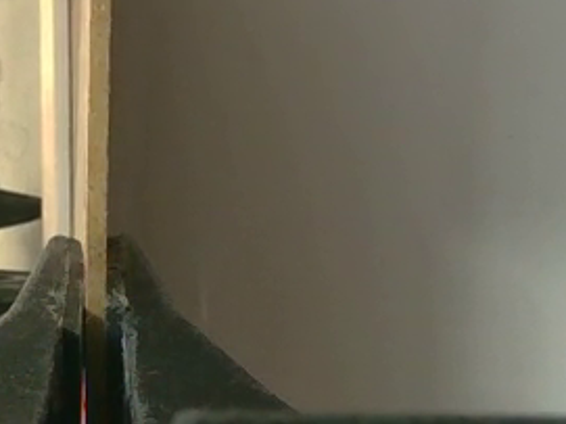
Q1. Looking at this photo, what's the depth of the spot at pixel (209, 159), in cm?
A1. approximately 33.9 centimetres

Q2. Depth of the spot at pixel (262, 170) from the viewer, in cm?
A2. approximately 31.5 centimetres

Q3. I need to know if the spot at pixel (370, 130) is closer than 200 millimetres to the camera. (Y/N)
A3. N

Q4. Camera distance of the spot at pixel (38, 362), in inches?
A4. approximately 3.5 inches

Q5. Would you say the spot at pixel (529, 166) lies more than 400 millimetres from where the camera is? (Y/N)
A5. N

